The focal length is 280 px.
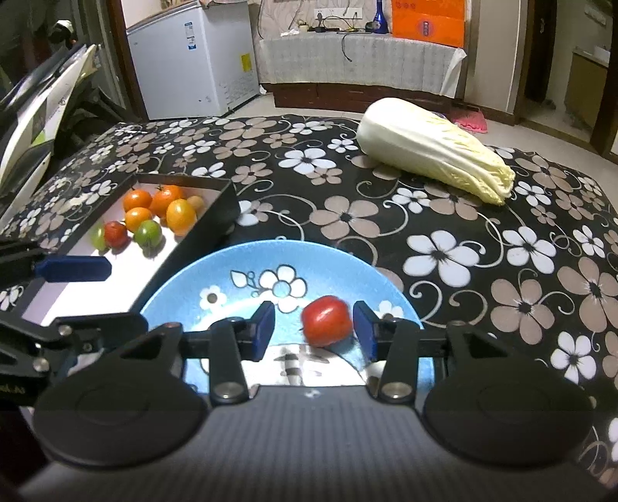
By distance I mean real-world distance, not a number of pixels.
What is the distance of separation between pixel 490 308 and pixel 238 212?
0.865 feet

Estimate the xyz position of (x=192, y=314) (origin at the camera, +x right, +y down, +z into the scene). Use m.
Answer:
(-0.096, 0.061, 0.207)

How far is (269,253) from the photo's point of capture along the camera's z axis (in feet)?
0.747

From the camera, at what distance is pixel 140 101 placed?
1.847 meters

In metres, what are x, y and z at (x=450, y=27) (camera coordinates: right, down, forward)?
(0.719, -1.107, 1.083)

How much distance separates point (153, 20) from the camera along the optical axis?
130.7cm

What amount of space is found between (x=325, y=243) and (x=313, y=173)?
124 mm

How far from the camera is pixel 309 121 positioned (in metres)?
0.493

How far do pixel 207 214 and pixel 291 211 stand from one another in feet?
0.306

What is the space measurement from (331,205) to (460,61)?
146.7 centimetres

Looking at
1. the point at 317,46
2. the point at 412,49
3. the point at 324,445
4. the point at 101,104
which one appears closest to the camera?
the point at 324,445

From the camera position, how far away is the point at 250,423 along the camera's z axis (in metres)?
0.047

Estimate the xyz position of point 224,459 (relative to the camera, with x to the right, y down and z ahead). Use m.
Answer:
(-0.015, 0.038, 0.036)

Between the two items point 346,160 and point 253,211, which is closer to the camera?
point 253,211

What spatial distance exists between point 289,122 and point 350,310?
39.8cm

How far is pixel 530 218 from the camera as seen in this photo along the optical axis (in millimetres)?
274

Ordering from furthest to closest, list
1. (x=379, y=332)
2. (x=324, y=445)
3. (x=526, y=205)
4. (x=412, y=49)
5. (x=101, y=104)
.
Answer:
(x=412, y=49), (x=101, y=104), (x=526, y=205), (x=379, y=332), (x=324, y=445)

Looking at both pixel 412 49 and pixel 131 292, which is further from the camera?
pixel 412 49

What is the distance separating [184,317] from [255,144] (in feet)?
1.040

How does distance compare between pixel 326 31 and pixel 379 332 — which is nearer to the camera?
pixel 379 332

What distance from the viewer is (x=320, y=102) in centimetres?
171.0

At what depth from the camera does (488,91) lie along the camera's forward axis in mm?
1531

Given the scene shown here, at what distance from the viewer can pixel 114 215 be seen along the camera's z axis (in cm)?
30.8
